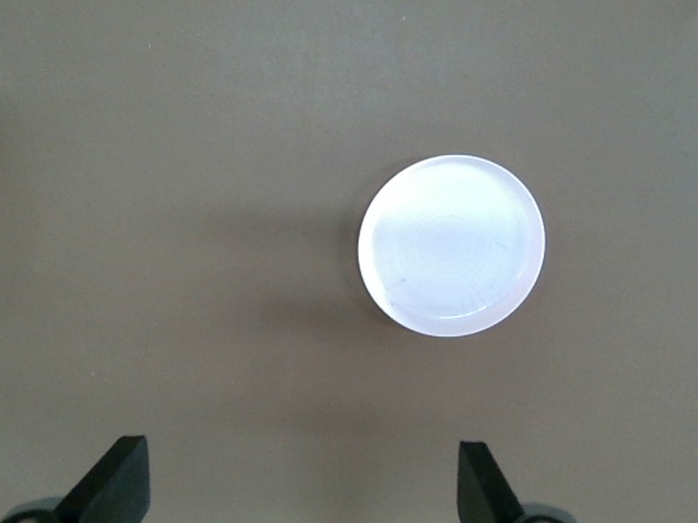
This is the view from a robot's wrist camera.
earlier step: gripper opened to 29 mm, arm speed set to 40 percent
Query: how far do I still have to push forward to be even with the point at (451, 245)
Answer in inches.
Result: 14.8 inches
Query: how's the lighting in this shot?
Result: it's fairly dim overall, with soft shadows and a bright glare on the one pale item.
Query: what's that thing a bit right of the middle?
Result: a round white plate or dish
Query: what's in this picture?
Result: a round white plate or shallow dish sits on a plain grey-brown surface, with two dark gripper fingers poking in at the bottom.
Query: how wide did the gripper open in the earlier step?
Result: it opened to 29 mm.
